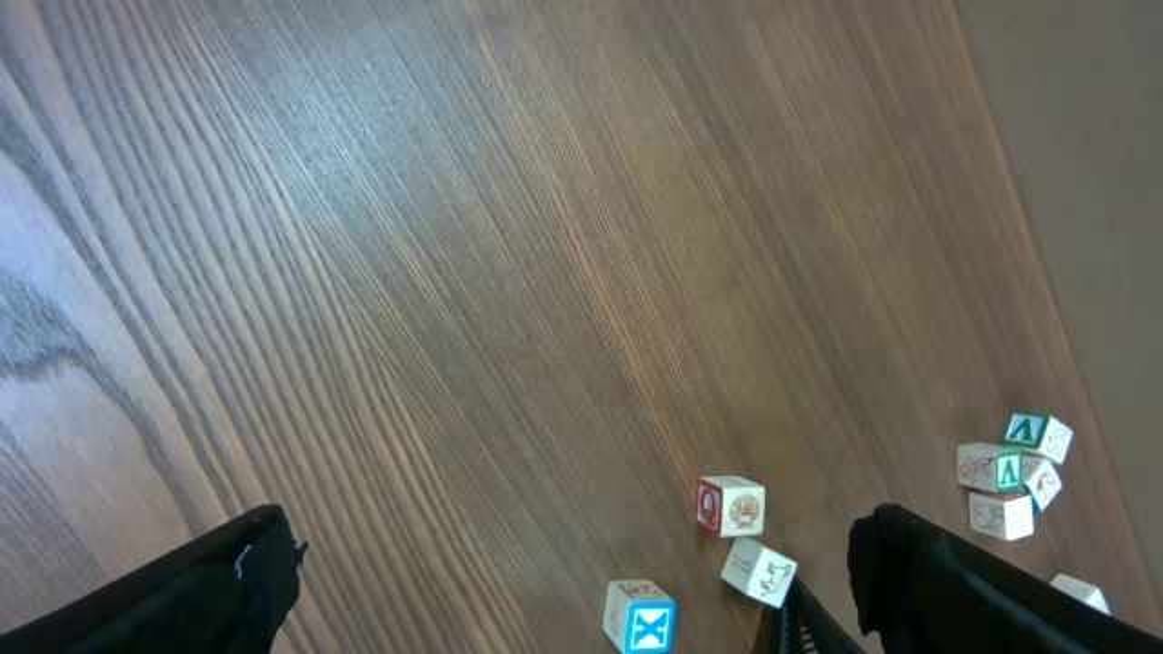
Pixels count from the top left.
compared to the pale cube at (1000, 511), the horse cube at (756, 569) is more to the left in this shot.
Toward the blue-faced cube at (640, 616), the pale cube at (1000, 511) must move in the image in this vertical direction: down.
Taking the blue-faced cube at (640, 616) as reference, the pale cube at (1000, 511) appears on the right side in the photo.
